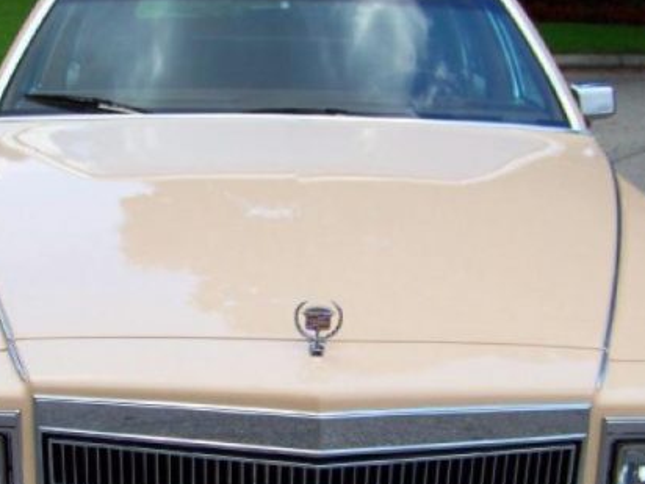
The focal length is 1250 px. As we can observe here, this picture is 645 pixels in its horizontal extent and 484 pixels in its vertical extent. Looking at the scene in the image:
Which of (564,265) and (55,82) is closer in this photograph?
(564,265)

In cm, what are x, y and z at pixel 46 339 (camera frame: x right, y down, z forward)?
(-52, 18, 235)

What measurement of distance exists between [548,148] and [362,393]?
1703 mm

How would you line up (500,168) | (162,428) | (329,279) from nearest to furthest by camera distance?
(162,428) → (329,279) → (500,168)

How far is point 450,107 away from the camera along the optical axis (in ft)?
12.8

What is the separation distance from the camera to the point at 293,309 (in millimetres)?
2457

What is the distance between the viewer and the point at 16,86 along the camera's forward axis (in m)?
3.94

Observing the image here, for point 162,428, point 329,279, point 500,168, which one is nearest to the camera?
point 162,428

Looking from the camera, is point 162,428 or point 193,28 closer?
point 162,428

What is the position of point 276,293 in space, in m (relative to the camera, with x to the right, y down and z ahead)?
(-0.09, 0.10, 2.52)

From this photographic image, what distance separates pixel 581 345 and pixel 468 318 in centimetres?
22

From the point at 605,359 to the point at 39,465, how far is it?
3.54 feet

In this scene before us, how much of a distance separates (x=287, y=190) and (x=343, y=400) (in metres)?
1.00

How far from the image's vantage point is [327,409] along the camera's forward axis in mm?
2156

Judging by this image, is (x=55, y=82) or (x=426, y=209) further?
(x=55, y=82)

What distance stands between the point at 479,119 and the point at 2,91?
148cm

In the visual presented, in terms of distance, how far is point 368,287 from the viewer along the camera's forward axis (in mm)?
2581

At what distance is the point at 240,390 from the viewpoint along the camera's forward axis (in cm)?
219

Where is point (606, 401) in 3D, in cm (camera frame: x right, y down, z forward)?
(52, 29, 228)

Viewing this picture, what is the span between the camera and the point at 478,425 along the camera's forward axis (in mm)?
2229

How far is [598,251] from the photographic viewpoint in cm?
292

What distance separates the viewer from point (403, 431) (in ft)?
7.20

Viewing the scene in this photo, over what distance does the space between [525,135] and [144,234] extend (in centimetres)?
143
